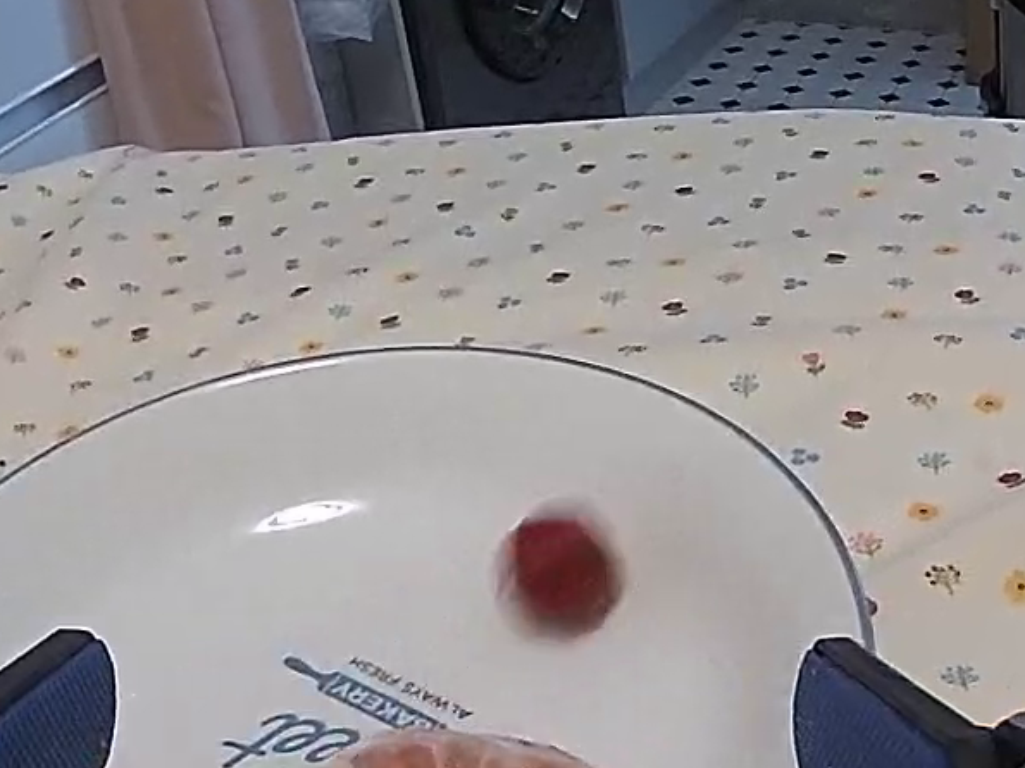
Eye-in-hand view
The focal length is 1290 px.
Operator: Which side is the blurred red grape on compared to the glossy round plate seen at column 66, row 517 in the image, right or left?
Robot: right
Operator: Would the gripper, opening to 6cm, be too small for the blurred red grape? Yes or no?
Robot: no
